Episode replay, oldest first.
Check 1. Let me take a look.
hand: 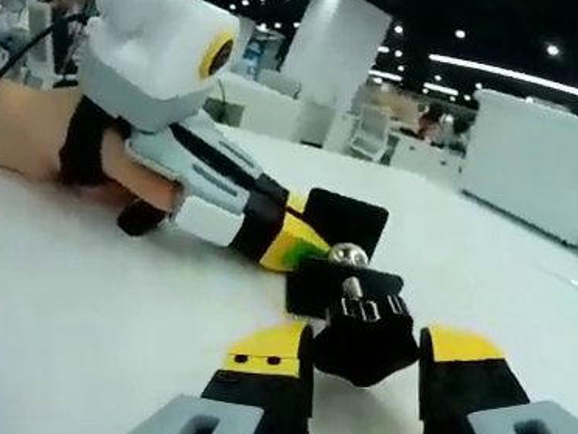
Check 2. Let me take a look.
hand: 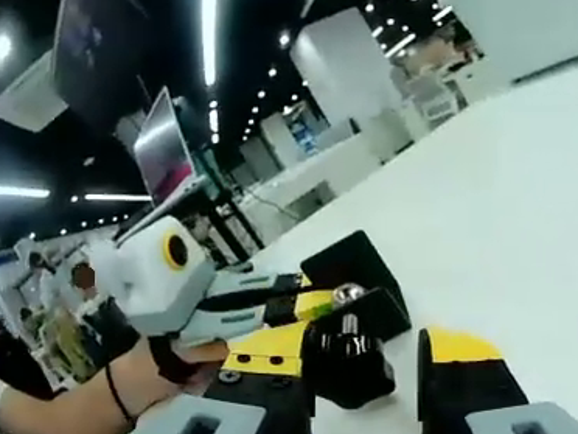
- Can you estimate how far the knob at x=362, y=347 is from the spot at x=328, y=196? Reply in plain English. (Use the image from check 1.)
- That's roughly 10.1 centimeters.
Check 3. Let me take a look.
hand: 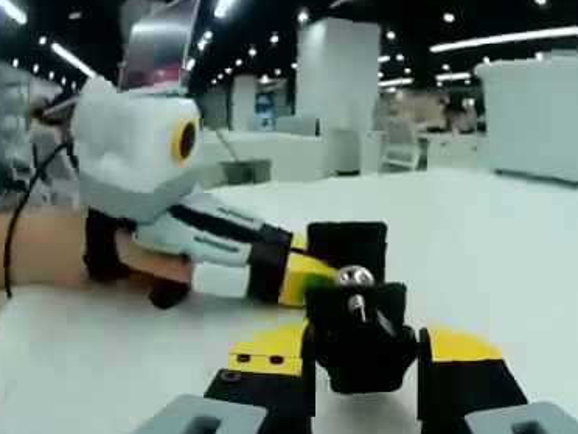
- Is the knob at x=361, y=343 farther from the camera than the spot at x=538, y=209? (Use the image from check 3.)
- no
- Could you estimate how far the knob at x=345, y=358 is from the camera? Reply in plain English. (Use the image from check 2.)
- Approximately 11.0 centimeters.
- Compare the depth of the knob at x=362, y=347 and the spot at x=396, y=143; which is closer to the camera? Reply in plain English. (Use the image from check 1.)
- Looks like the knob at x=362, y=347.
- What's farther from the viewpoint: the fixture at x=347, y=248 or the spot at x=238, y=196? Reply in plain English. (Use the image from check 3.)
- The spot at x=238, y=196 is the farther one.
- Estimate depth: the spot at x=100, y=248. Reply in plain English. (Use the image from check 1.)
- About 15.1 centimeters.
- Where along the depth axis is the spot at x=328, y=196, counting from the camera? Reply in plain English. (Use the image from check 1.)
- That's 18.7 centimeters.
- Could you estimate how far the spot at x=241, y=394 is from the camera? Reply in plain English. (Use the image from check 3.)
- Approximately 7.3 centimeters.
